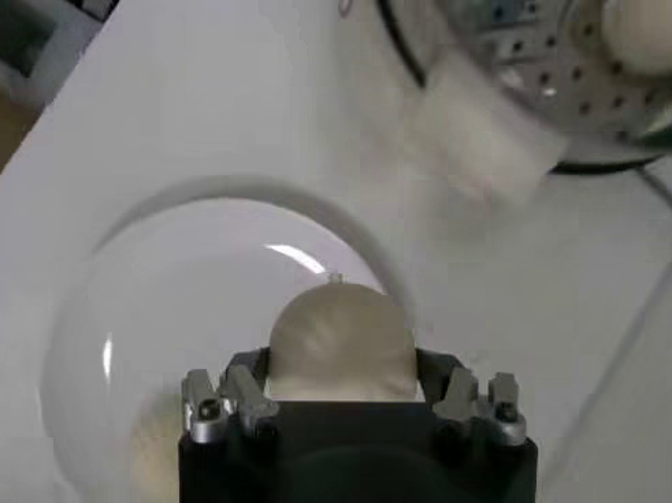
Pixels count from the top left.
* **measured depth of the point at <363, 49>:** 0.427 meters
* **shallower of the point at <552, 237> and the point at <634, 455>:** The point at <634, 455>
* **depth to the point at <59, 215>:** 0.387 meters
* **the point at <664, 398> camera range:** 0.410 meters
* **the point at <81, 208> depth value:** 0.390 meters
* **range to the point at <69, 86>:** 0.385 meters
